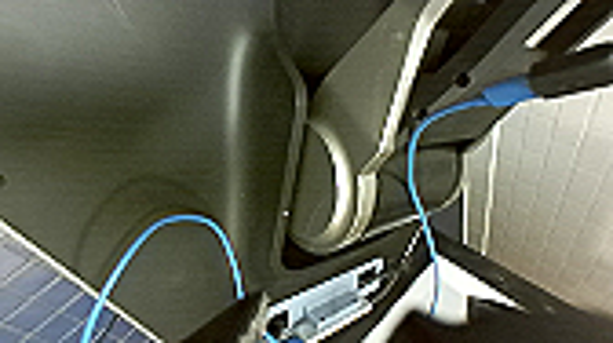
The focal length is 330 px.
Q: What depth does the camera see the surface at 392,173 at?
A: 25.1 cm.
Q: So how far away from us is the surface at 421,191 in this picture?
A: 28.3 cm.
Q: What's the distance to the surface at 82,297 from the camera position?
A: 56.1 cm.
Q: the depth at the surface at 388,41?
A: 20.9 cm.
Q: Please report the distance between the lens and the surface at 592,275.
A: 122.0 cm.
Q: Tell me: the surface at 406,209 or the surface at 125,275, which is nearer the camera?
A: The surface at 125,275.
